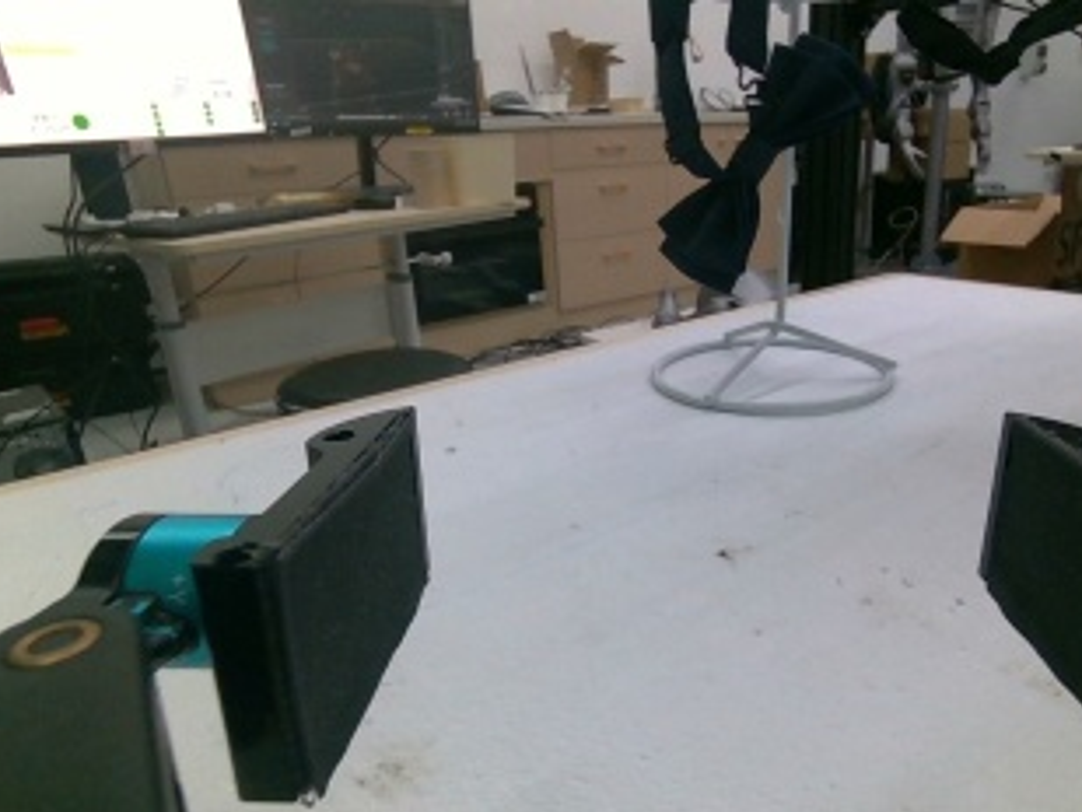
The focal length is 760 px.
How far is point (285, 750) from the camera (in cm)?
6.7
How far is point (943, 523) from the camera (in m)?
0.268
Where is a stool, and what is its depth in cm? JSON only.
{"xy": [358, 376], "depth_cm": 122.4}
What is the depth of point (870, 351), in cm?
47.5
